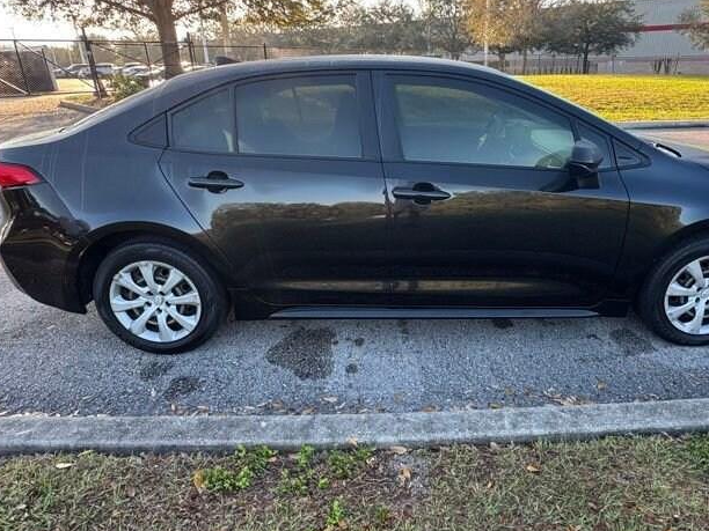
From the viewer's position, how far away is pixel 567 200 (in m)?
2.56

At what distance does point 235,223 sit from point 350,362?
3.27 feet

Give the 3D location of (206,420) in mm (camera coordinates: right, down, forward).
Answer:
(-645, 696, 2383)

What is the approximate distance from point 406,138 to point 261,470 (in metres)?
1.74

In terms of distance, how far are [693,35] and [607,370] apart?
146ft

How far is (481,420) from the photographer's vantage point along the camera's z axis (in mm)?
2228

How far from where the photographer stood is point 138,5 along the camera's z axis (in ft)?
52.9

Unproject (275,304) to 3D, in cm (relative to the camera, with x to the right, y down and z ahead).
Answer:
(-43, 22, 296)

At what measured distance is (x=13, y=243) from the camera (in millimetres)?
3024

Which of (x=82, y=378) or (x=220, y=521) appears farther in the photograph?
(x=82, y=378)

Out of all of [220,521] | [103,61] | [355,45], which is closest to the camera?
[220,521]

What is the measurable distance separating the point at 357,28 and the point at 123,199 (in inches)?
1761

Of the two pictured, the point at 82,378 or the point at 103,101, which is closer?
the point at 82,378

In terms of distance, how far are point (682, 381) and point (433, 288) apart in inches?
55.6

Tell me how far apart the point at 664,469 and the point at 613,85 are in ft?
67.9

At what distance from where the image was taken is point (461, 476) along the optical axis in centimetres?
199

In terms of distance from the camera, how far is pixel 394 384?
2.66 m

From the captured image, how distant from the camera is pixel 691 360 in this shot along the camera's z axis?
264 centimetres

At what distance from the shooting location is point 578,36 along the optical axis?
3779 cm

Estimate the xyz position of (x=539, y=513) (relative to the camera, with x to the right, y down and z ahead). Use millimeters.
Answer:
(685, 901, 1785)

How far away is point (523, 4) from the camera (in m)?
34.0

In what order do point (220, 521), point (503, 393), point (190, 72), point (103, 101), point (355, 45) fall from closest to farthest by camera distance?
1. point (220, 521)
2. point (503, 393)
3. point (190, 72)
4. point (103, 101)
5. point (355, 45)

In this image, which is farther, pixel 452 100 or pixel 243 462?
pixel 452 100
